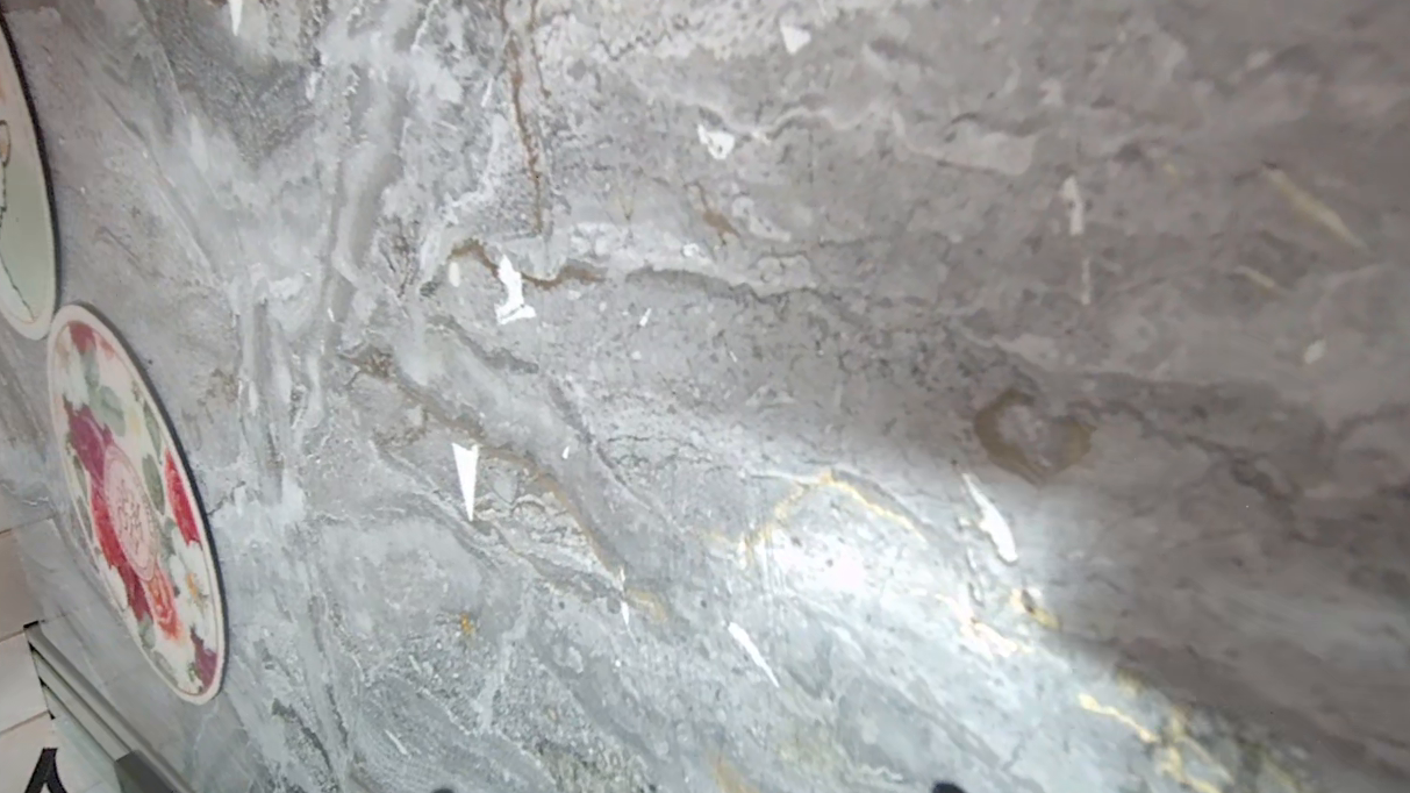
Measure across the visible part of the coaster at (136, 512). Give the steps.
Physical size ≈ 18.1 cm
Edge pixels: (60, 310), (205, 701)
Apparent size = √((205 − 60)² + (701 − 310)²) = 417 px
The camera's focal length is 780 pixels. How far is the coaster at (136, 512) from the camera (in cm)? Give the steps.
Distance from the camera = focal length × physical size ÷ apparent size = 780 × 18.1 ÷ 417 = 33.9 cm
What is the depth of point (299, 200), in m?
0.211
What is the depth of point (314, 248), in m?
0.212
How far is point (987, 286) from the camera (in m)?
0.106
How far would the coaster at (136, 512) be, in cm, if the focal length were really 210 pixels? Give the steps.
Distance from the camera = focal length × physical size ÷ apparent size = 210 × 18.1 ÷ 417 = 9.1 cm
